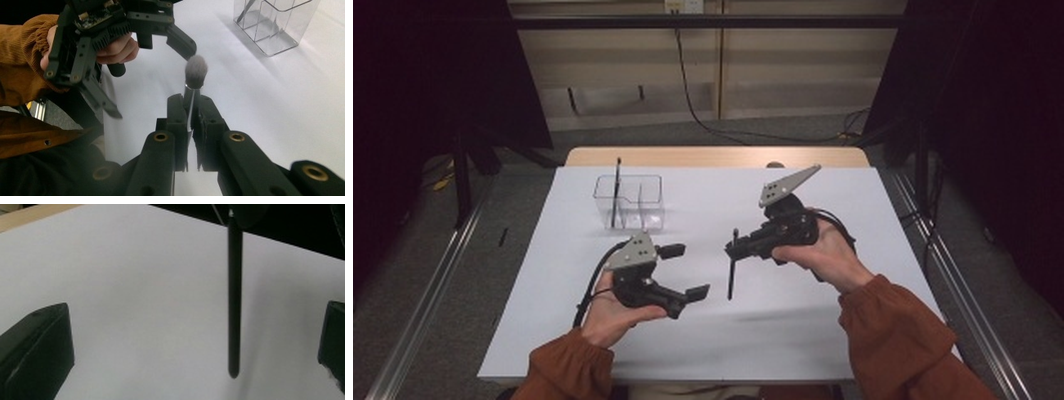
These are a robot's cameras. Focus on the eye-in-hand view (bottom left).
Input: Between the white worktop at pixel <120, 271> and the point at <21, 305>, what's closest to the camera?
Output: point at <21, 305>
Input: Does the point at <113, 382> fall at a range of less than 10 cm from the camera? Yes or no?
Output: No.
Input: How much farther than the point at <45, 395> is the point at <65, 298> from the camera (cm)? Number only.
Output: 23.2
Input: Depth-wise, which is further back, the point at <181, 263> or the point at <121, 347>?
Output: point at <181, 263>
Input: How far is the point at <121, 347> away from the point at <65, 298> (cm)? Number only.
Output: 9.7
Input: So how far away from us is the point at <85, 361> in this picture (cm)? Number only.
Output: 24.0
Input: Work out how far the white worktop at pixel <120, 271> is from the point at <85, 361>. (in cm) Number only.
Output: 15.3
